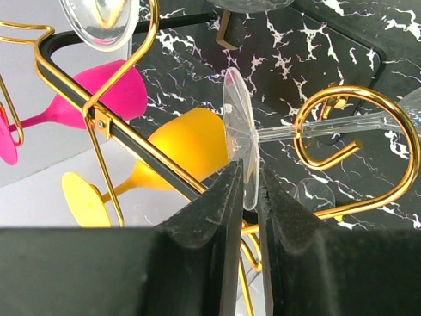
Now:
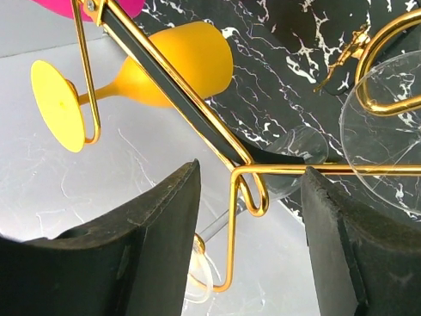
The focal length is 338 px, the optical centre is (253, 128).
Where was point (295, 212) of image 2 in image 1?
hidden
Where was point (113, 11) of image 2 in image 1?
[118, 126]
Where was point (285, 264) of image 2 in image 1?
out of view
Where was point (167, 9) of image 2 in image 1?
[171, 100]
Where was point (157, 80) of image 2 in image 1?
[160, 172]
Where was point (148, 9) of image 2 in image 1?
[154, 104]
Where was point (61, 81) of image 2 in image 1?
[87, 186]
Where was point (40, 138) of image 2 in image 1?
hidden
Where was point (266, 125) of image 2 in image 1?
hidden
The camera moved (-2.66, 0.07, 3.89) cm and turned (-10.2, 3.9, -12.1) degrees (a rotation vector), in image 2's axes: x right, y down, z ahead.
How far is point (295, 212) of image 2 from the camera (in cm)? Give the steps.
Match in image 1: hidden, so can't triangulate
Depth by eye ≈ 55.1 cm
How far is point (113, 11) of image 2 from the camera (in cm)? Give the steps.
Match in image 1: (118, 126)
Lens distortion: small
Corrected for the turn = (118, 126) rotated by (10.2, -3.9, 12.1) degrees = (97, 32)
Disparity in y = 32 - 11 = 21 px
Pixels from centre = 32 - 128 = -96 px
Depth = (focal length · move down - pixels from centre · move ahead) / disparity = (338 · 0.07 - (-96) · 3.89) / 21 = (23.66 - (-373.44)) / 21 = 397.1 / 21 = 18.9 cm
